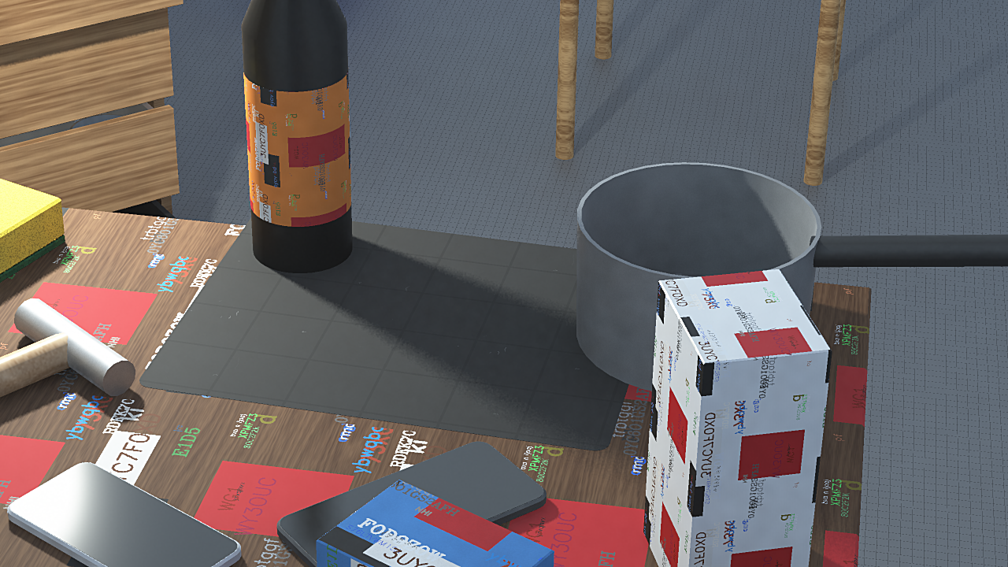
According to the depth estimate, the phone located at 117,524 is 1.31 metres from the camera.
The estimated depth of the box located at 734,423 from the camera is 1.18 metres.
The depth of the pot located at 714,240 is 1.57 metres.
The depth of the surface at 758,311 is 1.20 metres.
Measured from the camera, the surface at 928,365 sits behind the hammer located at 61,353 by 1.30 metres.
